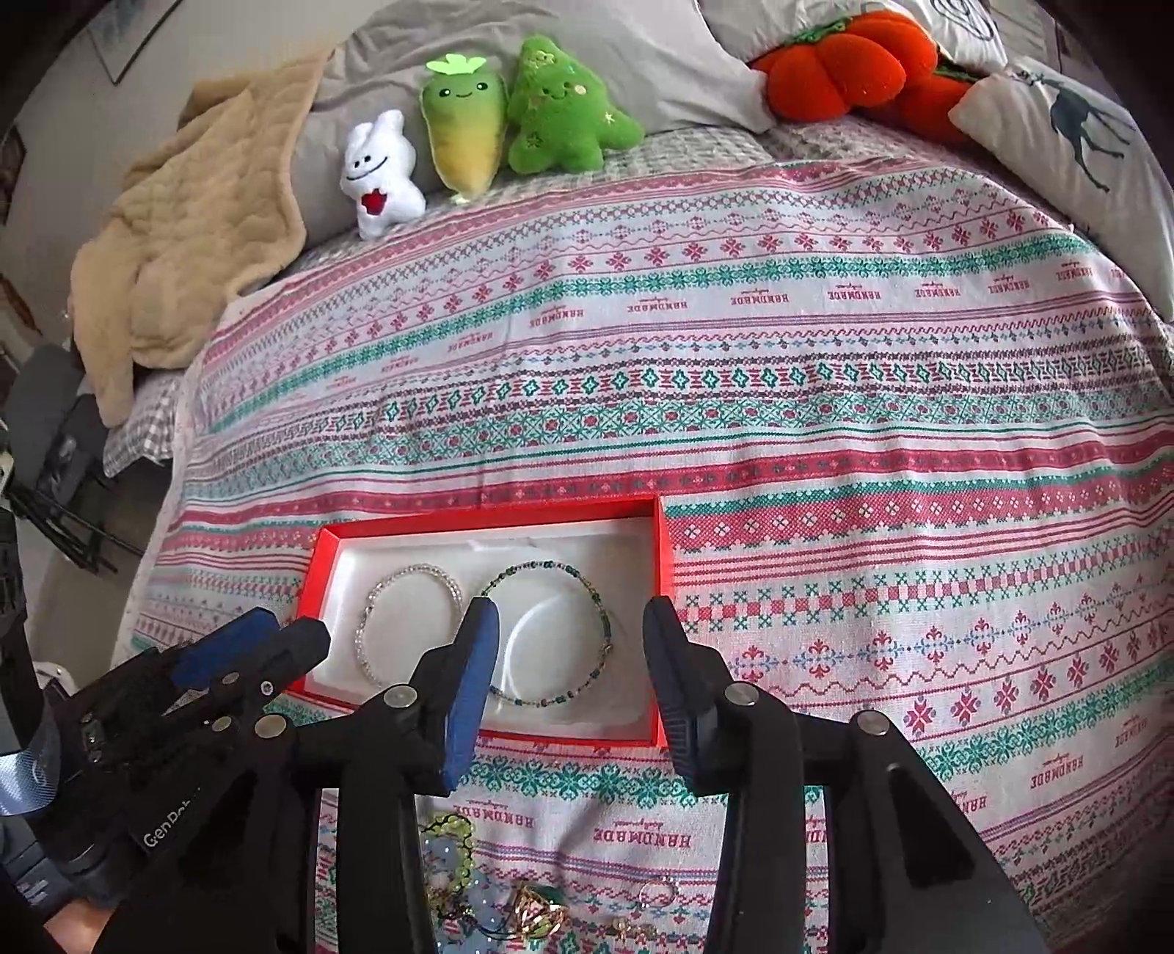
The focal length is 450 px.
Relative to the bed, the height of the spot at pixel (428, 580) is 2.2 centimetres.
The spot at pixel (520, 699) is 2.6 centimetres above the bed.
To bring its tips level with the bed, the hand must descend 7.2 centimetres.
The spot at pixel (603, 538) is 3.0 centimetres above the bed.
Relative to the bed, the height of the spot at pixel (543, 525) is 3.1 centimetres.
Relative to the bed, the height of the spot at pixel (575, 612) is 2.5 centimetres.
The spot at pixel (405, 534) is 2.8 centimetres above the bed.
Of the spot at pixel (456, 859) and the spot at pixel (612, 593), the spot at pixel (456, 859) is lower.
